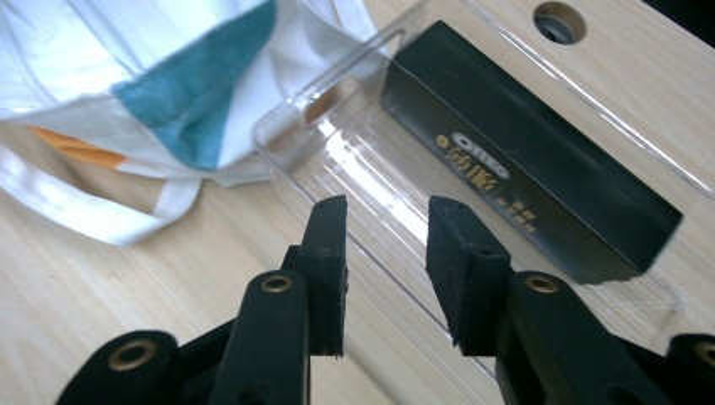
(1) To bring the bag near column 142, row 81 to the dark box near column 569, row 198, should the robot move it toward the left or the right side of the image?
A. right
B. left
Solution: A
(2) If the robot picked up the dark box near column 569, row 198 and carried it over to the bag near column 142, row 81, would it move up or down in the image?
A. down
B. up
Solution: B
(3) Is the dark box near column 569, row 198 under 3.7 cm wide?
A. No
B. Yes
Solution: A
